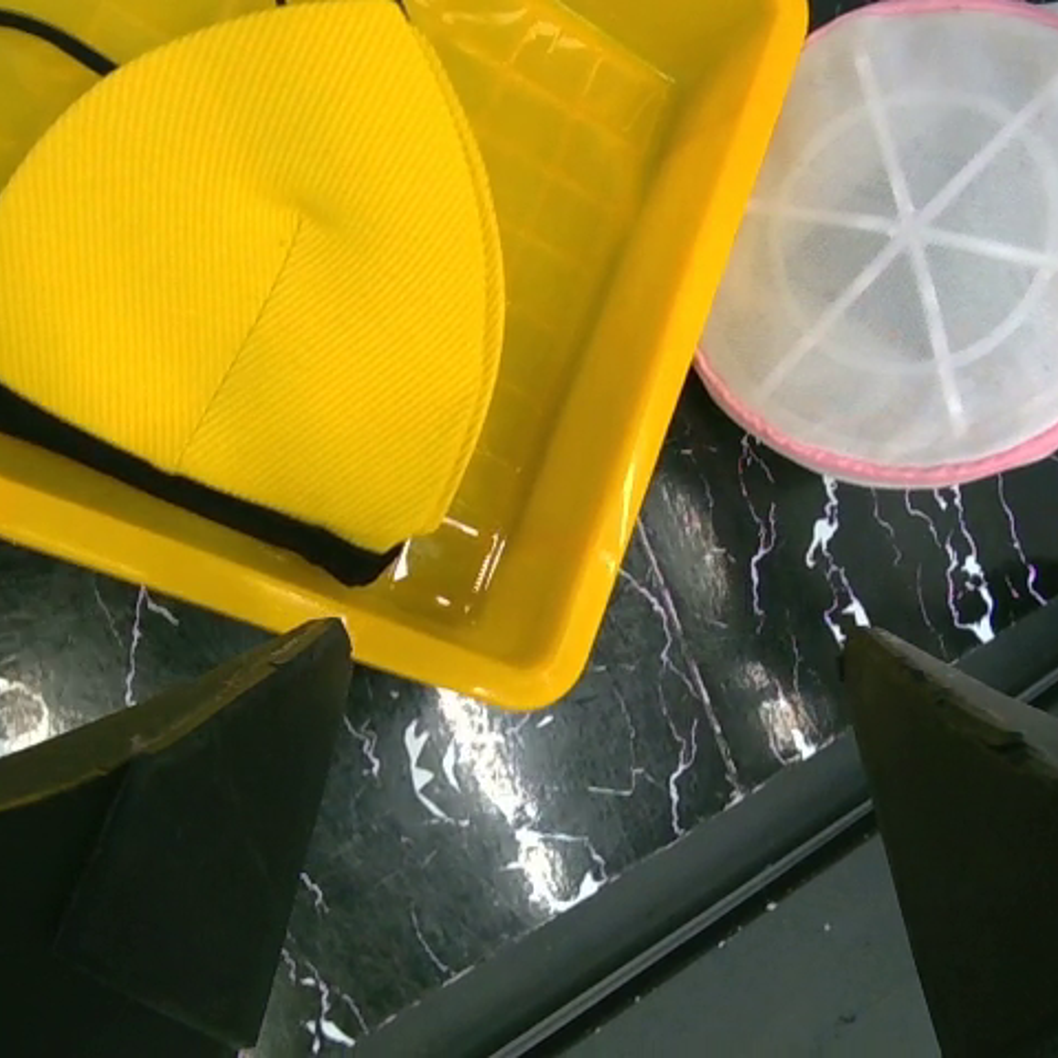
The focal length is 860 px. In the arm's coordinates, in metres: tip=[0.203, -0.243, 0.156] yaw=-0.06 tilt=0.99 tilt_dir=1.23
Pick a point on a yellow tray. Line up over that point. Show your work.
Yellow tray: pixel (622, 115)
Spot straight below the gripper: (429, 622)
Error right in the picture: about 0.063 m
Error up in the picture: about 0.182 m
Picture right, in the arm's axes = (cos(yaw), sin(yaw)) = (cos(-0.06), sin(-0.06)) = (0.998, -0.060)
Picture up, in the arm's axes = (-sin(yaw), cos(yaw)) = (0.060, 0.998)
Move = error right * picture right + error up * picture up = 0.063 * (0.998, -0.060) + 0.182 * (0.060, 0.998) = (0.074, 0.178) m
Target = tip + move = (0.203, -0.243) + (0.074, 0.178) = (0.277, -0.065) m
Length of the move = sqrt(0.074^2 + 0.178^2) = 0.193 m
Lined up already (within 0.02 m)? 0.193 >= 0.02, so no
